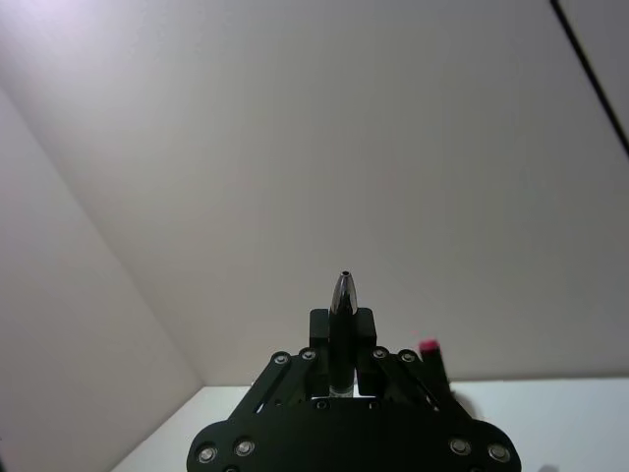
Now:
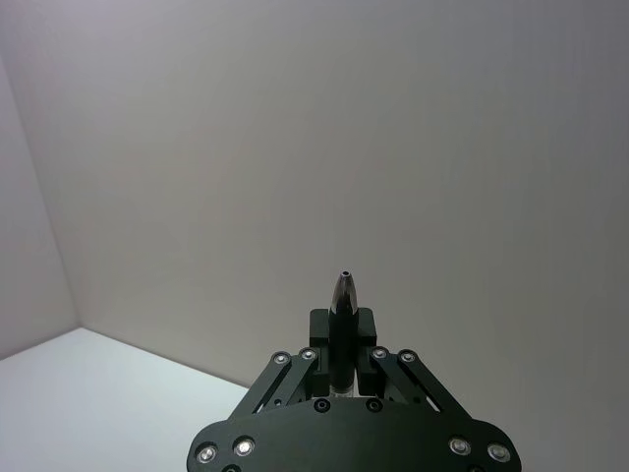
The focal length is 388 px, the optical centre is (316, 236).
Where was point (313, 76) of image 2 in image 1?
[300, 106]
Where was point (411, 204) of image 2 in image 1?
[417, 172]
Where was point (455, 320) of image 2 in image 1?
[496, 252]
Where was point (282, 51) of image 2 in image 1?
[270, 98]
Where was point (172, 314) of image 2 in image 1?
[271, 344]
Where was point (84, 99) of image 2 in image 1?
[141, 199]
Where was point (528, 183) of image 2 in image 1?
[500, 115]
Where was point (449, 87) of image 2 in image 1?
[405, 68]
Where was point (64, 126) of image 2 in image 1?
[134, 226]
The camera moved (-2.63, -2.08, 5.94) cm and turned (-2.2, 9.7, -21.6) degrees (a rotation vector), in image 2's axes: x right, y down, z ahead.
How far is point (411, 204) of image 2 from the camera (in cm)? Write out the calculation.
Same point in image 1: (417, 172)
Lens distortion: small
Corrected for the turn = (417, 172) rotated by (2.2, -9.7, 21.6) degrees = (370, 188)
Shift in x = 370 - 411 = -41 px
Pixels from centre = 370 - 316 = 54 px
Depth = (focal length · move right - pixels from centre · move ahead) / shift = (388 · (-2.63) - 54 · 5.94) / (-41) = (-1020.44 - 320.76) / (-41) = -1341.2 / (-41) = 32.7 cm
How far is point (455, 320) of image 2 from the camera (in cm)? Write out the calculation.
Same point in image 1: (496, 252)
Lens distortion: small
Corrected for the turn = (496, 252) rotated by (2.2, -9.7, 21.6) degrees = (408, 286)
Shift in x = 408 - 455 = -47 px
Pixels from centre = 408 - 316 = 92 px
Depth = (focal length · move right - pixels from centre · move ahead) / shift = (388 · (-2.63) - 92 · 5.94) / (-47) = (-1020.44 - 546.48) / (-47) = -1566.92 / (-47) = 33.3 cm
